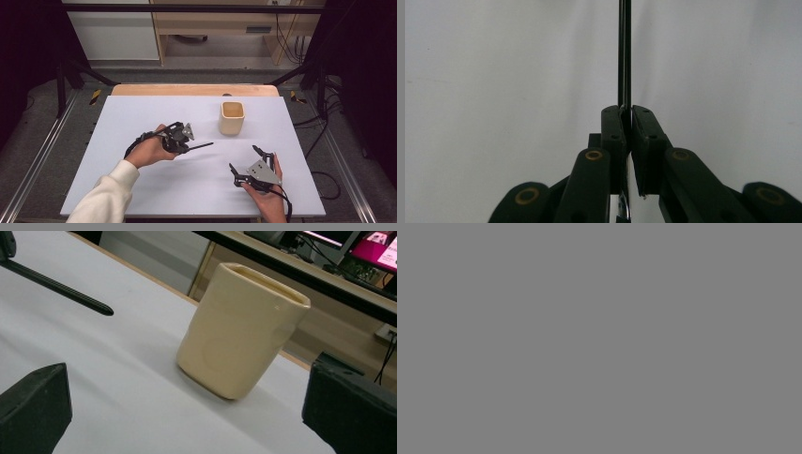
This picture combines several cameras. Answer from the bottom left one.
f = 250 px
The cup at <241, 327> width? Roughly is fine.
Answer:
0.08 m or so.
wondering how long the cup at <241, 327> is
Roughly is fine.
Answer:
around 0.13 m
